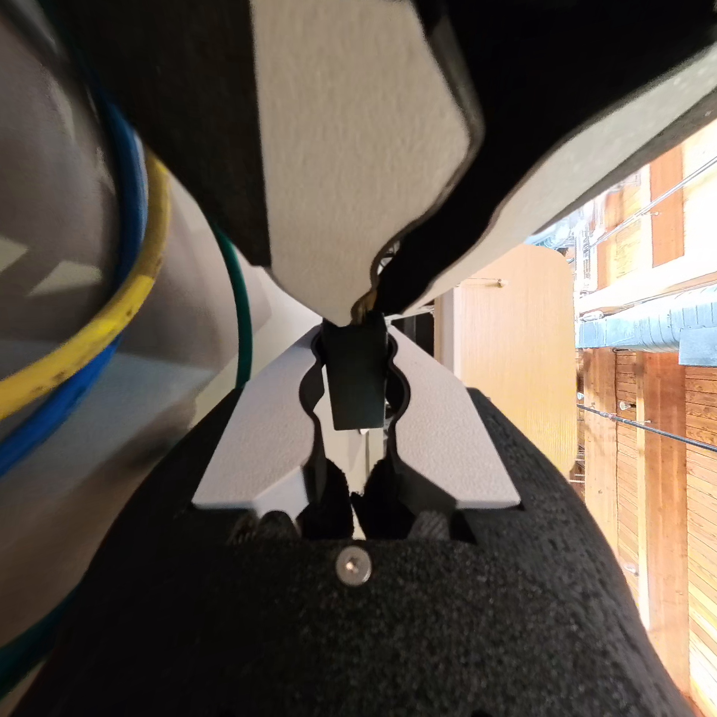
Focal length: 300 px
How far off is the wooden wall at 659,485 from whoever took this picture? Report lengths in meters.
Roughly 3.333 meters.

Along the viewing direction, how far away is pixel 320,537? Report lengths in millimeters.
Approximately 87 millimeters.

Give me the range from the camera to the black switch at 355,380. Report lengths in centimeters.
Roughly 12.2 centimeters from the viewpoint.

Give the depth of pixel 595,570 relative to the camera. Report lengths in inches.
2.1 inches from the camera.

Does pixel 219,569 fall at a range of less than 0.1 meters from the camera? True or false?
True

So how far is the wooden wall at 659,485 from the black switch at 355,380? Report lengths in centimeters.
About 483.8 centimeters apart.

